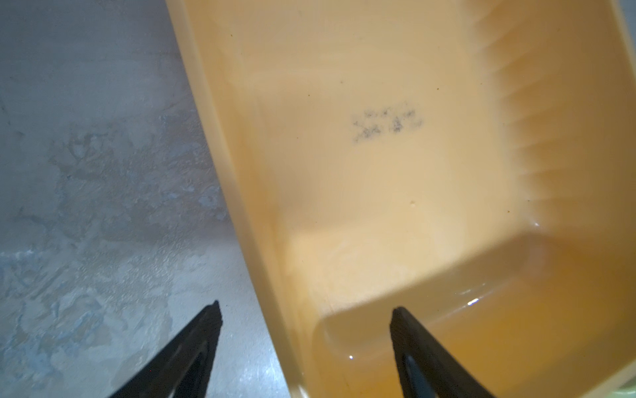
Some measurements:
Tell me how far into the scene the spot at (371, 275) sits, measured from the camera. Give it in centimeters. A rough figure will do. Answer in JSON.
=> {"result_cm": 17}
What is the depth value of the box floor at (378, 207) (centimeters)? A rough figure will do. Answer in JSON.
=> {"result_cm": 17}
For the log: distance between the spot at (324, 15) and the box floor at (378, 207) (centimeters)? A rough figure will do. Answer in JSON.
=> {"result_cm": 15}
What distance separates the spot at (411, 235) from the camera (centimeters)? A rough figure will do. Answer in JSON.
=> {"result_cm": 18}
